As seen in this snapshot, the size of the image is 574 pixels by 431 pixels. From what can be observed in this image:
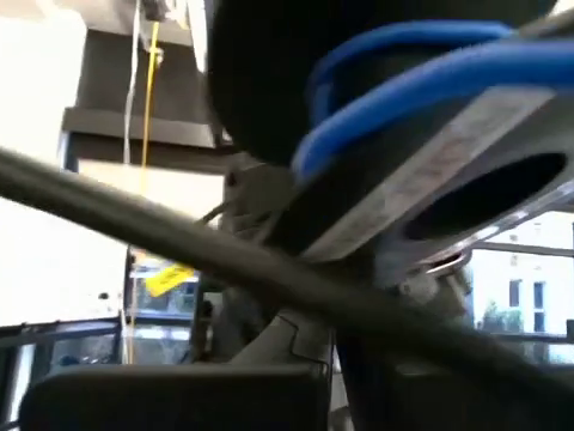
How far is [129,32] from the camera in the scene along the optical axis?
3225mm

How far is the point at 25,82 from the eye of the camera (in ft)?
9.294

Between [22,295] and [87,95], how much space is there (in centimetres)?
166.5

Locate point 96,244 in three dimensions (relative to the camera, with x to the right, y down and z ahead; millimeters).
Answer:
(-1295, 200, 2647)

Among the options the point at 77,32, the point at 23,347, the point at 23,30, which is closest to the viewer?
the point at 23,347

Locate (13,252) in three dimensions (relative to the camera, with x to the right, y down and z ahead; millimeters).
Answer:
(-1568, 210, 2236)

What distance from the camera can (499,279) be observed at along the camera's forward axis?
3.458 m

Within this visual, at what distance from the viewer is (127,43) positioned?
10.612 feet

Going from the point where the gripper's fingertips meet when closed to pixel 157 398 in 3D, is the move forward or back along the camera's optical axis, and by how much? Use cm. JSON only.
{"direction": "back", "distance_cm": 7.3}

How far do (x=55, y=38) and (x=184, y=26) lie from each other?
3.408ft

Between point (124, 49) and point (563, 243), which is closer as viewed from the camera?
point (124, 49)

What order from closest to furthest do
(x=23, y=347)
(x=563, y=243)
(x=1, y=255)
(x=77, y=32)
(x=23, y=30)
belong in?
(x=1, y=255) → (x=23, y=347) → (x=23, y=30) → (x=77, y=32) → (x=563, y=243)

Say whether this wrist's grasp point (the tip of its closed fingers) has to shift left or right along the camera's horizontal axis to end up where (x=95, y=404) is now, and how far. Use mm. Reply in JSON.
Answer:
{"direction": "left", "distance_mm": 31}

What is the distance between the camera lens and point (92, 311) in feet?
8.620

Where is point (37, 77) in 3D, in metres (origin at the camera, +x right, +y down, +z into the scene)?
(-1.860, -1.030, 2.905)

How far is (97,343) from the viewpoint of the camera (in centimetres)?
287.3

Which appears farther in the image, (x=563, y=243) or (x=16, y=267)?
(x=563, y=243)

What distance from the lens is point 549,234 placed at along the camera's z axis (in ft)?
11.706

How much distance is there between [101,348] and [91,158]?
146.4 centimetres

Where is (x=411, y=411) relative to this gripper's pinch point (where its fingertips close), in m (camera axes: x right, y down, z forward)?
(0.004, 0.007, -0.058)

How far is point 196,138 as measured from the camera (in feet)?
10.365

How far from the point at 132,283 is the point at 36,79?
1674 mm

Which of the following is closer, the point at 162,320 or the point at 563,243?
the point at 162,320

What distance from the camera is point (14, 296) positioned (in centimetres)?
223.7

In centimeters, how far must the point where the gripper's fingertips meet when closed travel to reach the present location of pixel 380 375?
4.6

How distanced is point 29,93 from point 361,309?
3.492 metres

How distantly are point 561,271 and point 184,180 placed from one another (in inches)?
138.50
